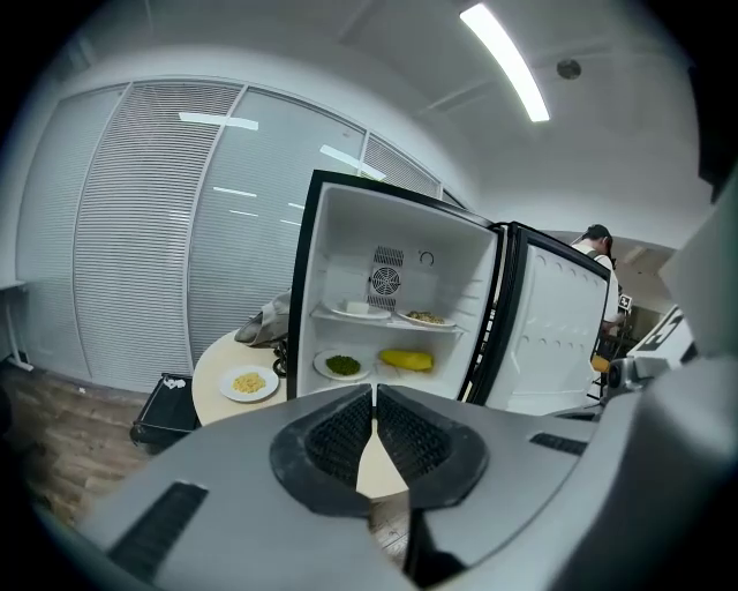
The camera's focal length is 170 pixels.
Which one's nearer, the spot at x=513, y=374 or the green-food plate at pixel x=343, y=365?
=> the spot at x=513, y=374
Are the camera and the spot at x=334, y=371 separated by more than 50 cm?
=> no
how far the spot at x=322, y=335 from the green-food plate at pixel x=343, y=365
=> 10.9 cm
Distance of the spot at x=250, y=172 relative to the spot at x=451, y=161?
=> 232.8 cm
